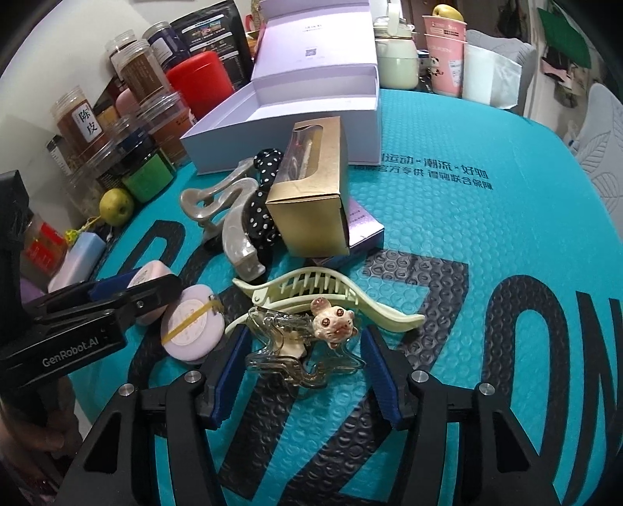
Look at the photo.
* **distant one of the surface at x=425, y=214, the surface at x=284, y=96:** The surface at x=284, y=96
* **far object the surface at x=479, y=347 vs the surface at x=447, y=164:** The surface at x=447, y=164
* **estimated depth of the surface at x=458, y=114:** 24.9 centimeters
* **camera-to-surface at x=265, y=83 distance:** 33.1 centimeters
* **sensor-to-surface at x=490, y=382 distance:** 9.2 centimeters
